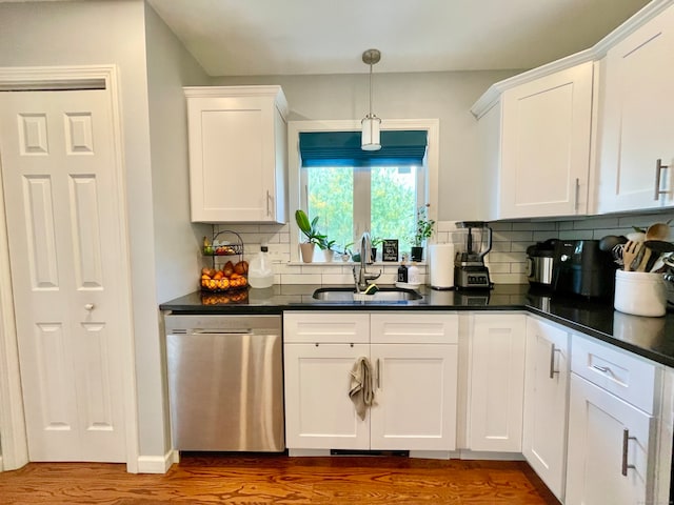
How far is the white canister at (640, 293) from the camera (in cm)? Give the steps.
Opposite edges: (614, 295), (666, 295)
Actual span: about 23.0 cm
Apparent span = 666 - 614 = 52 px
Focal length: about 300 px
Depth = focal length * actual span / apparent span = 300 * 23.0 / 52 = 132.7 cm
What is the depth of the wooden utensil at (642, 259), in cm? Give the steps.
Opposite edges: (645, 244), (637, 271)
Actual span: about 12.6 cm
Apparent span = sqrt((645 - 637)^2 + (271 - 244)^2) = 28 px
Depth = focal length * actual span / apparent span = 300 * 12.6 / 28 = 135.0 cm
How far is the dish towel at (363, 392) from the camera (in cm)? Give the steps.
Opposite edges: (361, 356), (361, 419)
Actual span: about 34.2 cm
Apparent span = 419 - 356 = 63 px
Depth = focal length * actual span / apparent span = 300 * 34.2 / 63 = 162.9 cm
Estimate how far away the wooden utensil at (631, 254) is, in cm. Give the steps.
Opposite edges: (639, 240), (624, 271)
Actual span: about 15.5 cm
Apparent span = sqrt((639 - 624)^2 + (271 - 240)^2) = 34 px
Depth = focal length * actual span / apparent span = 300 * 15.5 / 34 = 136.8 cm
